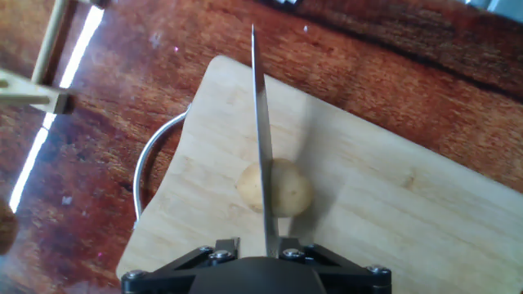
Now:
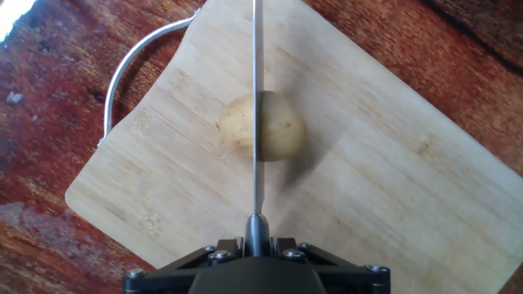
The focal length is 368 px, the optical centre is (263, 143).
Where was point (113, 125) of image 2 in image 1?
[143, 208]
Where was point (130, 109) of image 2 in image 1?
[154, 192]
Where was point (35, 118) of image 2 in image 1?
[84, 213]
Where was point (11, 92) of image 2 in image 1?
[64, 197]
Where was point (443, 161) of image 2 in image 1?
[431, 189]
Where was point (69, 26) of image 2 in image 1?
[96, 137]
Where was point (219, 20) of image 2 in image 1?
[207, 109]
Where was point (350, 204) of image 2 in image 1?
[352, 242]
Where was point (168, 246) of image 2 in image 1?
out of view
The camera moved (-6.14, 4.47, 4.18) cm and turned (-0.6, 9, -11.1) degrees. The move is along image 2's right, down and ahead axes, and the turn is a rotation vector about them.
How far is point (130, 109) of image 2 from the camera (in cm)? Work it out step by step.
In image 1: (154, 192)
Lens distortion: small
Without the rotation = (154, 192) rotated by (0.6, -9, 11.1) degrees = (80, 162)
Parallax in y = 162 - 109 = 53 px
Pixels from centre = 162 - 143 = 19 px
Depth = (focal length * move down - pixels from centre * move ahead) / parallax = (368 * 4.47 - 19 * 4.18) / 53 = (1644.96 - 79.42) / 53 = 1565.54 / 53 = 29.5 cm
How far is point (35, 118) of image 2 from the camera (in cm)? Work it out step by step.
In image 1: (84, 213)
Lens distortion: small
Without the rotation = (84, 213) rotated by (0.6, -9, 11.1) degrees = (-5, 171)
Parallax in y = 171 - 118 = 53 px
Pixels from centre = 171 - 143 = 28 px
Depth = (focal length * move down - pixels from centre * move ahead) / parallax = (368 * 4.47 - 28 * 4.18) / 53 = (1644.96 - 117.04) / 53 = 1527.92 / 53 = 28.8 cm
